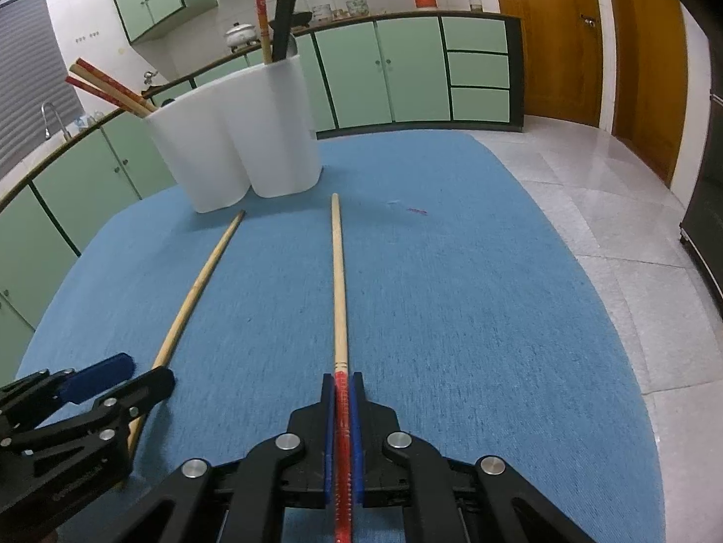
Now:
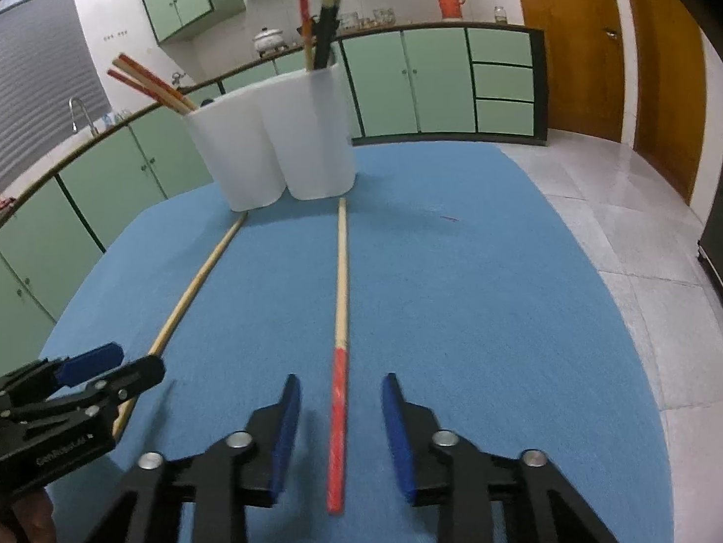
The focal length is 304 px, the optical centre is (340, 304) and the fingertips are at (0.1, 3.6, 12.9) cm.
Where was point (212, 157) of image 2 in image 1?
[174, 159]
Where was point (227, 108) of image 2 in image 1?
[186, 107]
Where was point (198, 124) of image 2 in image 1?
[158, 125]
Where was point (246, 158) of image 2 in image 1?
[208, 158]
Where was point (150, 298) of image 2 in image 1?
[122, 305]
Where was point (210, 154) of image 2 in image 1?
[172, 156]
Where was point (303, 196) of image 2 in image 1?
[267, 194]
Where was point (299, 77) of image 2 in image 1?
[257, 72]
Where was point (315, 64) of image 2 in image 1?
[273, 58]
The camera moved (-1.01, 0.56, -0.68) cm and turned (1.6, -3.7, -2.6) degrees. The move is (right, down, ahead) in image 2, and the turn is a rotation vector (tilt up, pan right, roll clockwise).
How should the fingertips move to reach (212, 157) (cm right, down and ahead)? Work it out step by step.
Match in image 1: (174, 159)
Lens distortion: too large to triangulate
Estimated depth ≈ 25.2 cm
Right of the camera ≈ -12.5 cm
Down from the camera ≈ -14.3 cm
From the fingertips = (right, down, depth) − fingertips = (-12.5, -14.3, 25.2) − (0.1, 3.6, 12.9) = (-12.6, -17.9, 12.3) cm
Would closing now pinch that exact spot? no
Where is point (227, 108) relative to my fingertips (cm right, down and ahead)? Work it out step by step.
Match in image 1: (186, 107)
Lens distortion: too large to triangulate
Estimated depth ≈ 20.9 cm
Right of the camera ≈ -9.8 cm
Down from the camera ≈ -17.0 cm
From the fingertips = (right, down, depth) − fingertips = (-9.8, -17.0, 20.9) − (0.1, 3.6, 12.9) = (-9.9, -20.6, 8.0) cm
Would closing now pinch that exact spot? no
